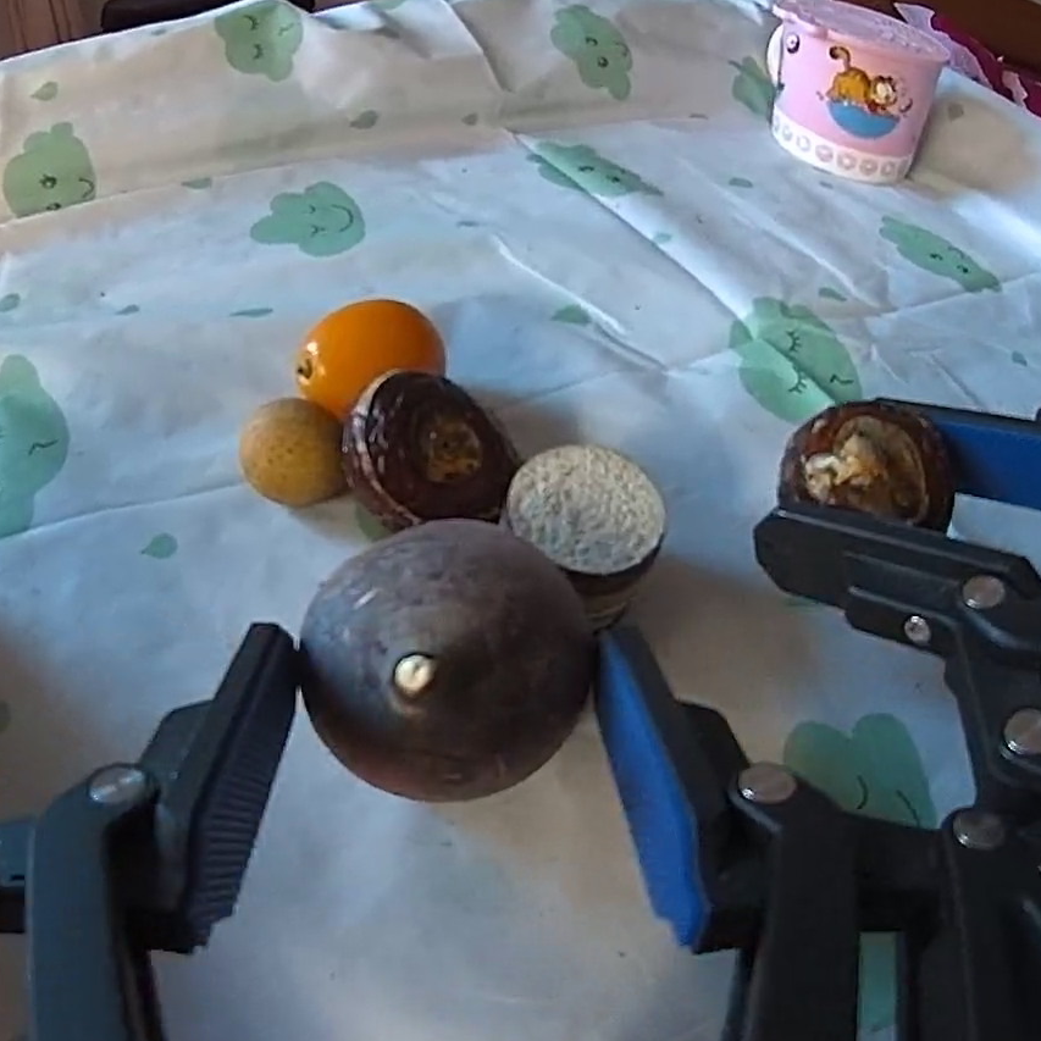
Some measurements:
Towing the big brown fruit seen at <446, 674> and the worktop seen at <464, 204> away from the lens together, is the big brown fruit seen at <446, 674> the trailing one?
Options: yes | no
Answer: yes
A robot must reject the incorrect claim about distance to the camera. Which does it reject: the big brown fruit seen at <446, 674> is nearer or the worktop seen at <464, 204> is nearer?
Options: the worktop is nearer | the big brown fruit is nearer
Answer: the worktop is nearer
